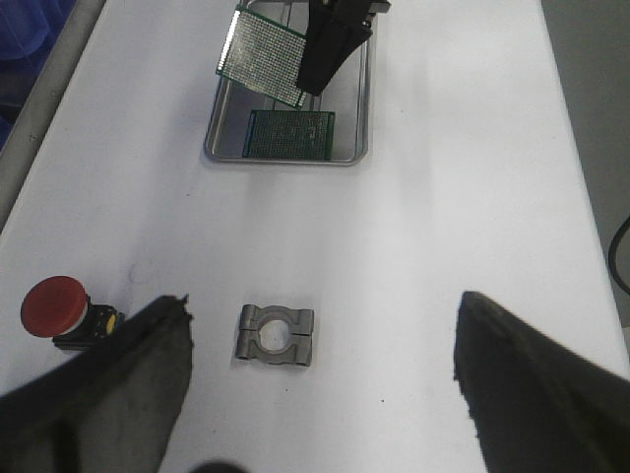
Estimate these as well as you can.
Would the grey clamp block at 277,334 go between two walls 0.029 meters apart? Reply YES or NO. NO
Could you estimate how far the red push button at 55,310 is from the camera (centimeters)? approximately 28 centimeters
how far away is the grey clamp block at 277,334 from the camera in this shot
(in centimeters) approximately 34 centimeters
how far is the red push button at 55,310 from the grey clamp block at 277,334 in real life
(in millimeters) approximately 138 millimeters
